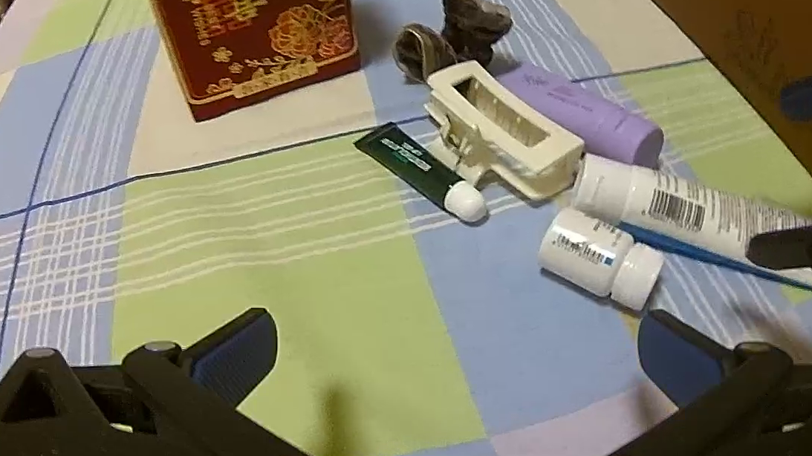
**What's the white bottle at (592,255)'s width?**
Maybe 27 mm.

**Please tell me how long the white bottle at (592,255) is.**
My estimate is 47 mm.

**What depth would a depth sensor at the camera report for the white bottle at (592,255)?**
Its depth is about 208 mm.

